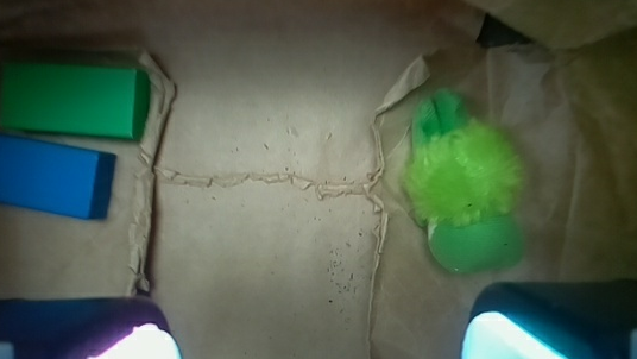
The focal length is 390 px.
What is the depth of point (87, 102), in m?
0.168
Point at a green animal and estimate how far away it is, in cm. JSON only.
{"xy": [464, 183], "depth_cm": 15.0}
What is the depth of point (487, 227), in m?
0.153
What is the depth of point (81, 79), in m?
0.168
